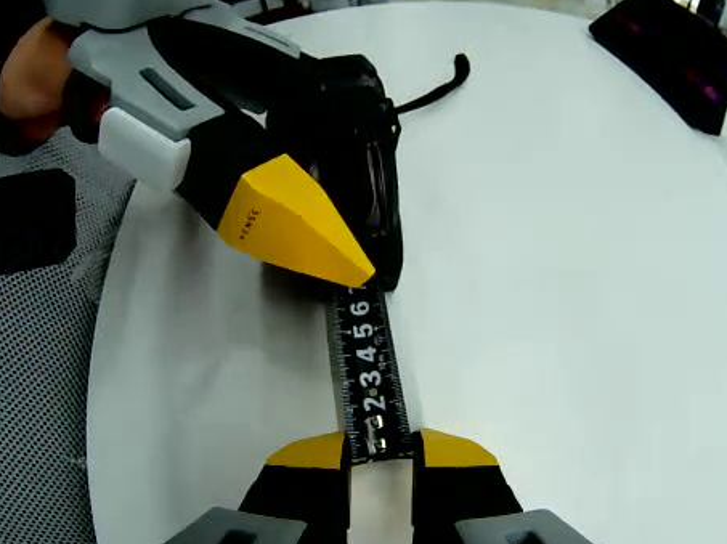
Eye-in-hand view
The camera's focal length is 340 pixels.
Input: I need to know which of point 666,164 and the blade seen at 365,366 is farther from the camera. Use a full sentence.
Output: Depth comparison of point 666,164 and the blade seen at 365,366: the farther is point 666,164.
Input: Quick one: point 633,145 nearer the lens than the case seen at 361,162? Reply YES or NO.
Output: NO.
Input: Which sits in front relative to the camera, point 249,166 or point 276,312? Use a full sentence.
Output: From the camera's viewpoint, the closer of point 249,166 and point 276,312 is point 249,166.
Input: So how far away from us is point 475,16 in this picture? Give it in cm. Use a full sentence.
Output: Looking through the camera, point 475,16 is about 31.6 centimeters away.
